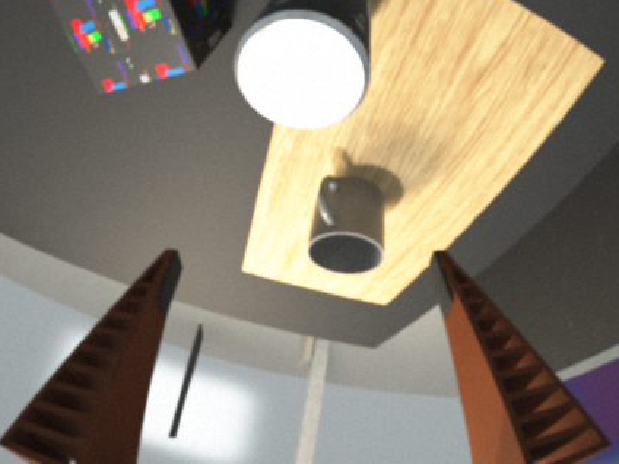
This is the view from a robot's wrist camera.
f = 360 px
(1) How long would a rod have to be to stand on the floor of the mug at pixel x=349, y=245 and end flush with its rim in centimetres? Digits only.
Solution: 7
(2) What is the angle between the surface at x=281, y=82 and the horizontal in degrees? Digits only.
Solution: 0
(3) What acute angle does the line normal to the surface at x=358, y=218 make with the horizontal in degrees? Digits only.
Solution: 0
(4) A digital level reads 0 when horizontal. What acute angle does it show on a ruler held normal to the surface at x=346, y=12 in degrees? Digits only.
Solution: 0
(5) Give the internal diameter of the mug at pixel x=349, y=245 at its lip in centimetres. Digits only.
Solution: 8
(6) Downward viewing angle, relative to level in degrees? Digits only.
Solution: 35
